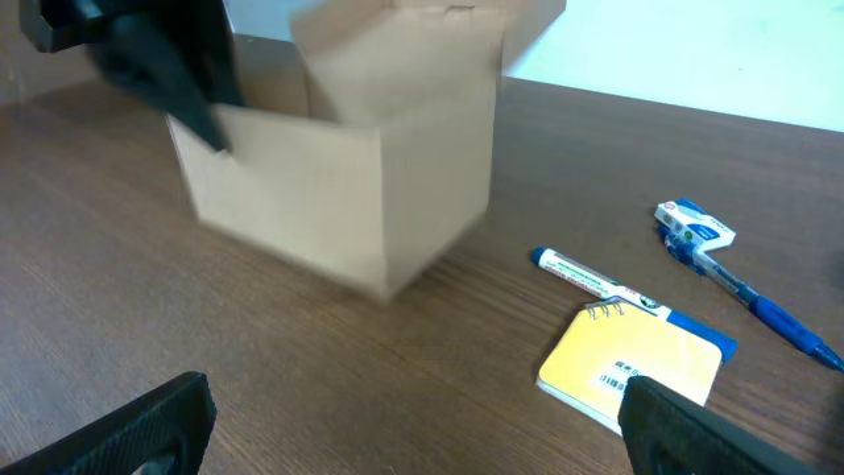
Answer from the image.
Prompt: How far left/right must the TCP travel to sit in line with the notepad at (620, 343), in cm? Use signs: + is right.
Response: 12.2

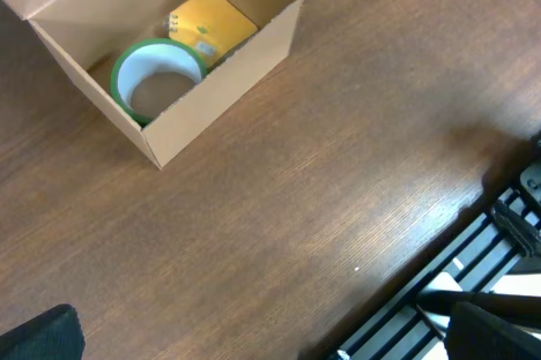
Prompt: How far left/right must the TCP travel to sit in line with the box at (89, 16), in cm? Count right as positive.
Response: -16.4

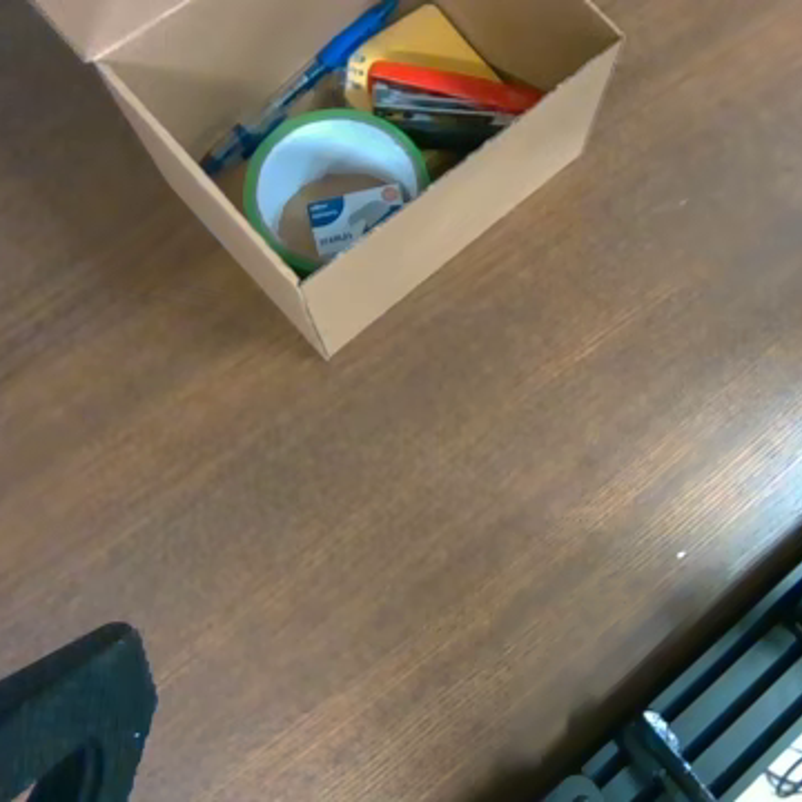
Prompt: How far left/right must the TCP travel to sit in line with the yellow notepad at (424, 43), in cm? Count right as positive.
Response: -5.0

